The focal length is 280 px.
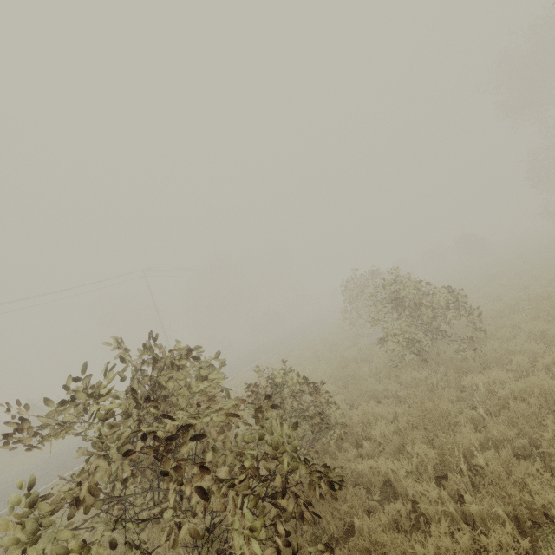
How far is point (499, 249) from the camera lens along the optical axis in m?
31.3

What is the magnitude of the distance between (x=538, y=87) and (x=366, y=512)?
106 ft

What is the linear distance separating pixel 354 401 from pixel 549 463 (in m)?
4.28

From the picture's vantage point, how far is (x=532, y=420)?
181 inches

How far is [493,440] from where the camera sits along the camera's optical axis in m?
4.48

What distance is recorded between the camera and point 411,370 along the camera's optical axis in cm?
776

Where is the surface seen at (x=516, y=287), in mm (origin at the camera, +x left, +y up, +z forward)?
(-11044, -461, 12828)

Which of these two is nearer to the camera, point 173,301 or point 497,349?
point 497,349

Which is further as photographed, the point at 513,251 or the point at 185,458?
the point at 513,251

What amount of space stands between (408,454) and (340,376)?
472 cm

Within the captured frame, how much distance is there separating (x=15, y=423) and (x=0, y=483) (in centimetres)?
1561

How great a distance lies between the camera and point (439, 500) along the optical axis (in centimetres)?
365

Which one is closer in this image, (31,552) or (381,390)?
(31,552)

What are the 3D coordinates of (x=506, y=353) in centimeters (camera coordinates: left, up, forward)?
(-573, -190, 696)

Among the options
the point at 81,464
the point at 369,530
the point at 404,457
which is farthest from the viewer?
the point at 81,464

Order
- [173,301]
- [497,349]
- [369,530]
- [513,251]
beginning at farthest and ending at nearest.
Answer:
[173,301], [513,251], [497,349], [369,530]

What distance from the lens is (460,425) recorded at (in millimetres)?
5191

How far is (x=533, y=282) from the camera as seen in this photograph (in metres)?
12.1

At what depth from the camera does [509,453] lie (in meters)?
3.96

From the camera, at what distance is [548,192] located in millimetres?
23312
